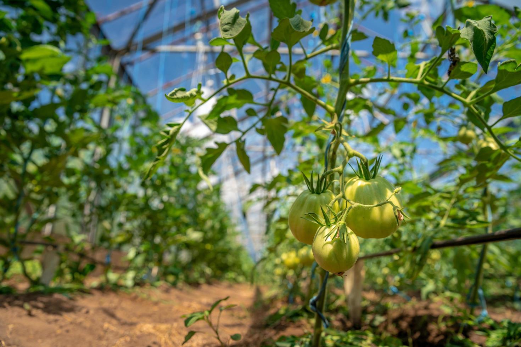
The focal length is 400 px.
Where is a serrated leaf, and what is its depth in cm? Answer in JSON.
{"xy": [481, 39], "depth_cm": 47.8}
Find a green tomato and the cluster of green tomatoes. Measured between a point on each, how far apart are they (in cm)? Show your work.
Green tomato: at (373, 215), depth ≈ 46.9 cm
Cluster of green tomatoes: at (346, 218), depth ≈ 49.5 cm
Gap across the image ≈ 2.6 cm
Depth gap = 49.5 − 46.9 = 2.6 cm
Total distance = √(gap across the image² + depth gap²) = √(2.6² + 2.6²) = 3.7 cm
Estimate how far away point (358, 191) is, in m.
0.485
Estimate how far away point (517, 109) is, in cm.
59.4
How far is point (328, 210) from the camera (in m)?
0.489
